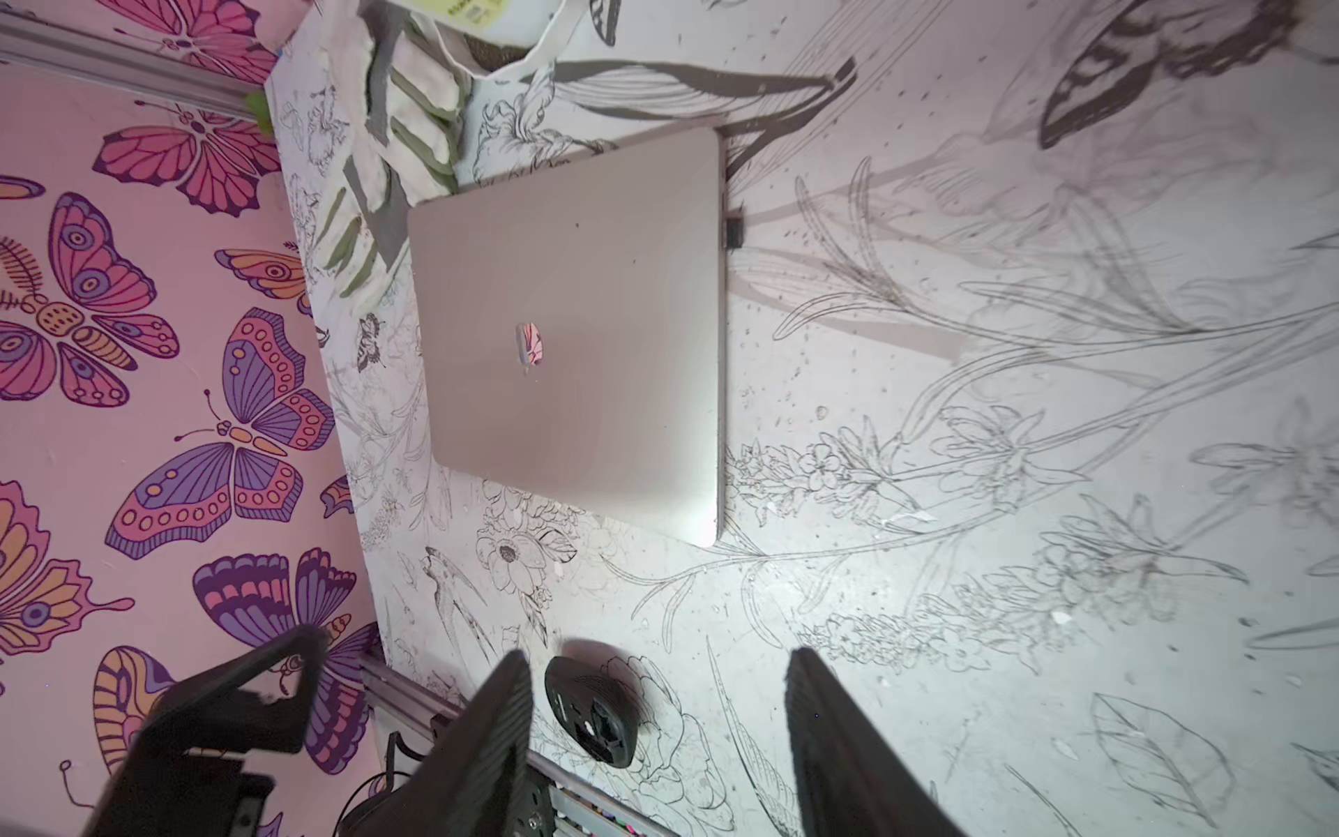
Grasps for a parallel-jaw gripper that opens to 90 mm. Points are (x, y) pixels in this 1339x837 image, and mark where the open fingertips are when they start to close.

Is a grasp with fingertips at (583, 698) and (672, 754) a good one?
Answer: No

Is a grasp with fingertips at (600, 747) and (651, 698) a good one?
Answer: Yes

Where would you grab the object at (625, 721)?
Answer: [[589, 644], [637, 760]]

